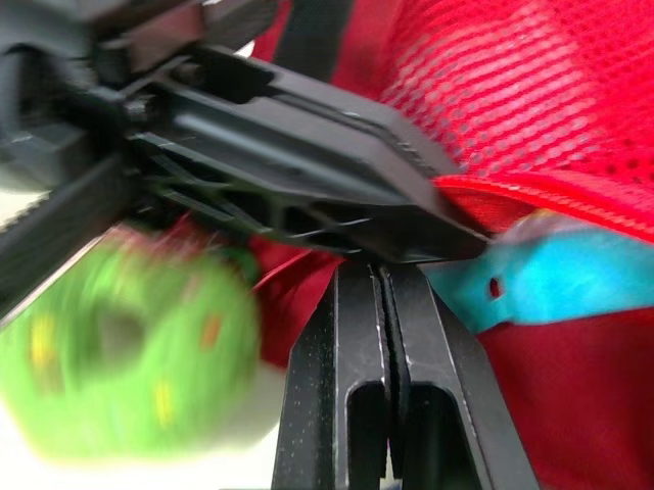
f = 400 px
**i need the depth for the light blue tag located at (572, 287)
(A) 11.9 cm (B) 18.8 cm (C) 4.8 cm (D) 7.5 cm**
D

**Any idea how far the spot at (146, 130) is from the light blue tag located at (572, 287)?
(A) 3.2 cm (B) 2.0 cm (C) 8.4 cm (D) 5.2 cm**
C

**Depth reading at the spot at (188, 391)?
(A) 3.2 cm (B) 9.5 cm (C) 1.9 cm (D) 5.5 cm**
B

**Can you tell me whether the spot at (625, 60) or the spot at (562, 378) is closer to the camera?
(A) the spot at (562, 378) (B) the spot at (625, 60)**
A

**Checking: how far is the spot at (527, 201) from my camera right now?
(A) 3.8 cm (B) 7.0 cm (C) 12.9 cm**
B

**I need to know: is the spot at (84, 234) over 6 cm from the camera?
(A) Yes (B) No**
A

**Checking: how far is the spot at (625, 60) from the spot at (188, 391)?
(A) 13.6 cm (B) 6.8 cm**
A

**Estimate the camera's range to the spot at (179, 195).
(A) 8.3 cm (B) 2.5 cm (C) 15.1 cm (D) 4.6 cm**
A

